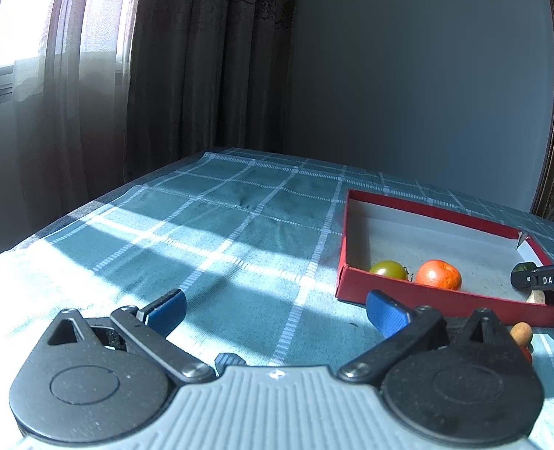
Point (467, 101) vs point (467, 345), which is nearer the lens? point (467, 345)
Point (217, 182) vs point (169, 37), which is nearer the lens? point (217, 182)
Point (395, 101) vs point (112, 68), which is nearer the lens? point (112, 68)
what depth is point (414, 142) at
Spell it out. one hundred two centimetres
how far away is point (217, 182) from point (467, 345)
Spell it out. forty-two centimetres
